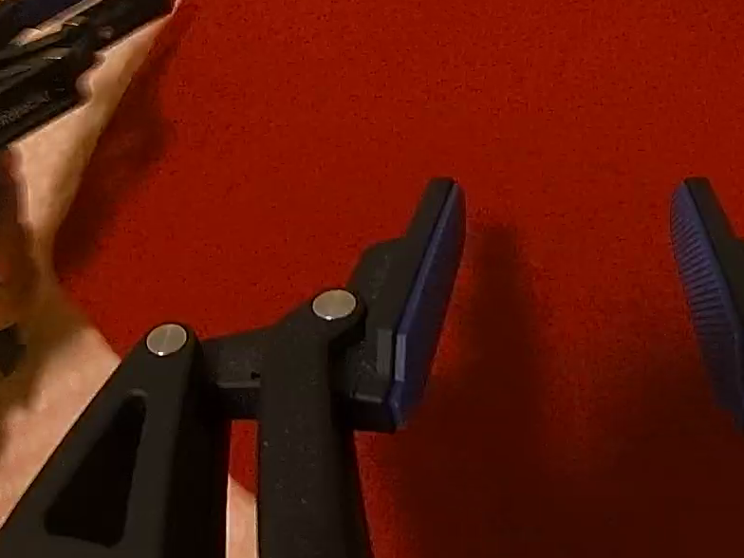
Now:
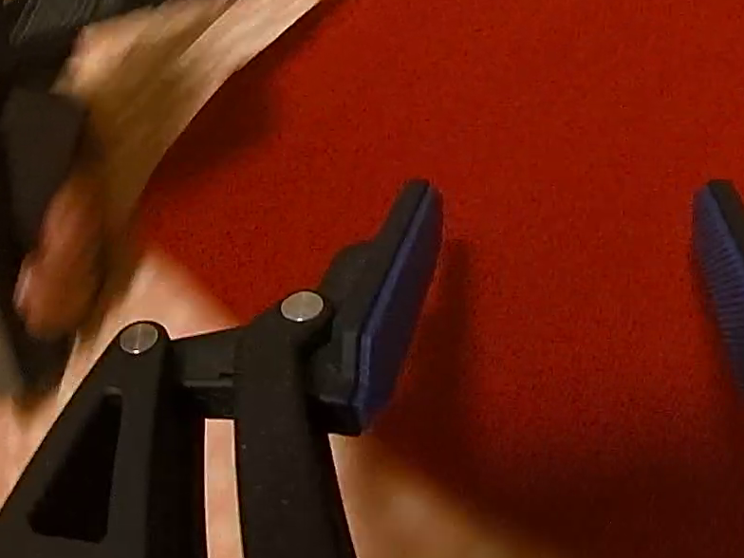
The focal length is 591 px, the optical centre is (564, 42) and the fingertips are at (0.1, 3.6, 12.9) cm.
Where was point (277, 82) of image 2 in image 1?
[147, 125]
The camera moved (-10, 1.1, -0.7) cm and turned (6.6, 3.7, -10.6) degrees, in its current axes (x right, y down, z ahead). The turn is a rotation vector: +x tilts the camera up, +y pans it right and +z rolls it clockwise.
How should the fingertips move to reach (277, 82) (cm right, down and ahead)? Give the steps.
Same point in image 1: (147, 125)
Lens distortion: too large to triangulate
Estimated depth ≈ 18.9 cm
Right of the camera ≈ -10.0 cm
Down from the camera ≈ 1.4 cm
Offset = (right, down, depth) - fingertips = (-10.0, 1.4, 18.9) - (0.1, 3.6, 12.9) = (-10.1, -2.2, 6.0) cm
Between the fingers? no
